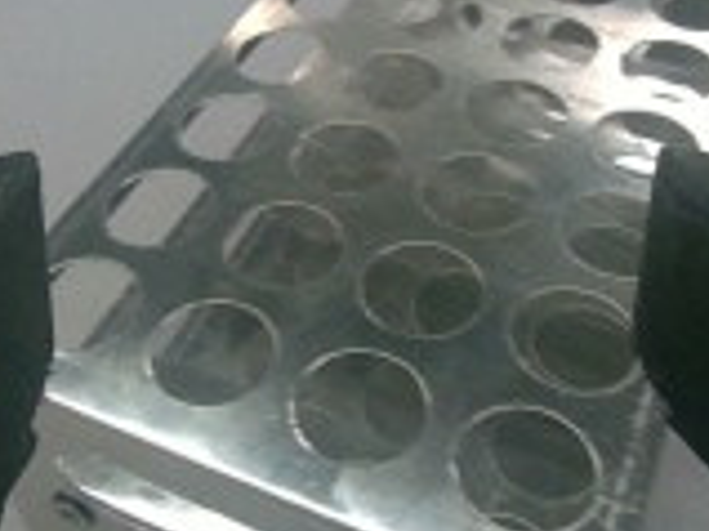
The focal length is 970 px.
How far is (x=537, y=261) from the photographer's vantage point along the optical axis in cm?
15.5

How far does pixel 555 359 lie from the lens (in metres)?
0.143

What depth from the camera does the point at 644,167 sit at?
0.559 feet

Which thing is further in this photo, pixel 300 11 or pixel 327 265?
pixel 300 11

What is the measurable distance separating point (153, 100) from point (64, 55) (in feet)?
0.136

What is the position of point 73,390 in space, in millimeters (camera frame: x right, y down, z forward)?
(-41, 18, 139)

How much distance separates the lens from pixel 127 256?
15.7 cm

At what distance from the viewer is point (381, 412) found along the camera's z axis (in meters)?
0.138

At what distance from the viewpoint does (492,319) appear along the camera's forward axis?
0.148 m

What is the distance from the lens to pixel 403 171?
0.170m

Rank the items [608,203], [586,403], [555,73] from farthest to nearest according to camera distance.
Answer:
[555,73] > [608,203] > [586,403]

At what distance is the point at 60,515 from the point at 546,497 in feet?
0.292

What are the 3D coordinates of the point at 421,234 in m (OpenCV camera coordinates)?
(0.010, -0.005, 0.159)

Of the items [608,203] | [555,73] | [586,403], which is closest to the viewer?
[586,403]

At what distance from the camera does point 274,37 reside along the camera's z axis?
7.84 inches

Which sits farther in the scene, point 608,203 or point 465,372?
point 608,203

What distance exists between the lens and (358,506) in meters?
0.128

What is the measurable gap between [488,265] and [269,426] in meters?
0.044

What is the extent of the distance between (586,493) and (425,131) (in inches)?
2.89

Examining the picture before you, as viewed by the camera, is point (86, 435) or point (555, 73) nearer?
point (86, 435)

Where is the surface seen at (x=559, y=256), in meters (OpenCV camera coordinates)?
(0.032, -0.002, 0.156)

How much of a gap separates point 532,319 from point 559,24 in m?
0.077

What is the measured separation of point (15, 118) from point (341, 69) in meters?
0.145
